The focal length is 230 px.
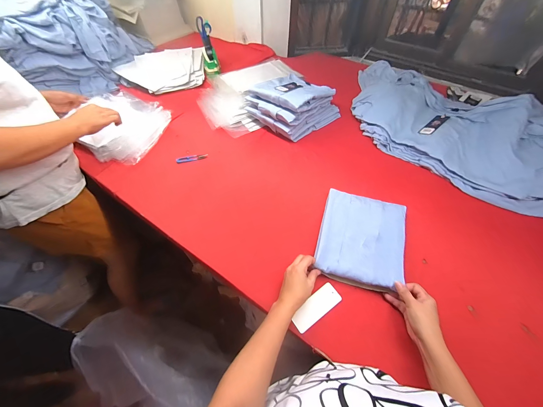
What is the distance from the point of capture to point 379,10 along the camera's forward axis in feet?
4.03

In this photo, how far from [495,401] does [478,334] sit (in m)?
0.11

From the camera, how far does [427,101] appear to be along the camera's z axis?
2.841ft

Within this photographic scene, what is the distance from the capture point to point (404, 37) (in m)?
1.34

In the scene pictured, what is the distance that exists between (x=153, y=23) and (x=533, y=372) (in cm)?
196.0

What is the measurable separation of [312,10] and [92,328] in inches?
74.88

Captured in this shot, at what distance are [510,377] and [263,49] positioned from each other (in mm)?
1537

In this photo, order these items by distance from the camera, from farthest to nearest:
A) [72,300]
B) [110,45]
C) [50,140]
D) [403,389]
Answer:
[72,300]
[110,45]
[50,140]
[403,389]

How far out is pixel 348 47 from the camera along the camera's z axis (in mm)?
1408

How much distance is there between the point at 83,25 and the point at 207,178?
0.85 m

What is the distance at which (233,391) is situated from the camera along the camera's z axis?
334 millimetres

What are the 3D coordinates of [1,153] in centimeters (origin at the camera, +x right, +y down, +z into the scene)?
(-58.8, -11.0, 50.7)

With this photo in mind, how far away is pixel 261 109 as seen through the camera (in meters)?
0.79

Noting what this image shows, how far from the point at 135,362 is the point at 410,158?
1.14 meters

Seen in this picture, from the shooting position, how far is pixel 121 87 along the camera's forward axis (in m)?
1.07

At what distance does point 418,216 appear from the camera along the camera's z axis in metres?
0.63

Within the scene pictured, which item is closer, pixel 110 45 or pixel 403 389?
pixel 403 389

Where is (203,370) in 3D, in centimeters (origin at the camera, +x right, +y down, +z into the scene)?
(-28.8, 70.7, 98.2)

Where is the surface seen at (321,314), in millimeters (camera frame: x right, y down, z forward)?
(111, 245, 515)

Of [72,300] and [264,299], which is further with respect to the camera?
[72,300]

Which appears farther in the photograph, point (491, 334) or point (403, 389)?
point (491, 334)

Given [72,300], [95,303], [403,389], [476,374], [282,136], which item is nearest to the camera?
[403,389]

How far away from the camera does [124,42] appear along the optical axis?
1.11 meters
